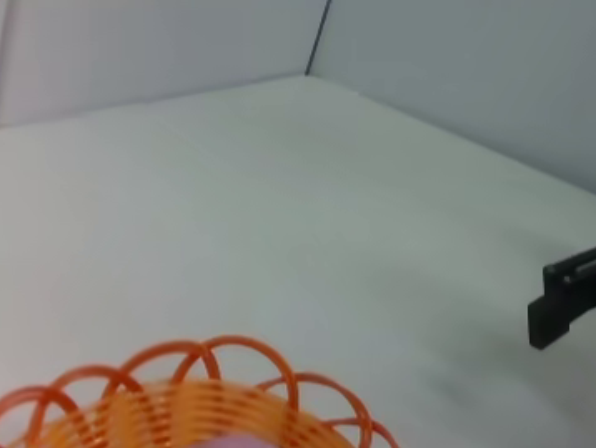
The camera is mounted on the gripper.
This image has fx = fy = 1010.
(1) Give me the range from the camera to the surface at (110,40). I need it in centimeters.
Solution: about 70.5 centimeters
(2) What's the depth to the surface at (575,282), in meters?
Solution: about 0.435 meters
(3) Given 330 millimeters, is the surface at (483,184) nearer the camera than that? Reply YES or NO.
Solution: NO
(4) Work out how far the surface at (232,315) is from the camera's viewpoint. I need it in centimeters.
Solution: about 51.4 centimeters
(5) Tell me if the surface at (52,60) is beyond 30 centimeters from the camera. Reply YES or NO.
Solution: YES
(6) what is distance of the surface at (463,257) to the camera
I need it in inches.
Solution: about 26.4 inches
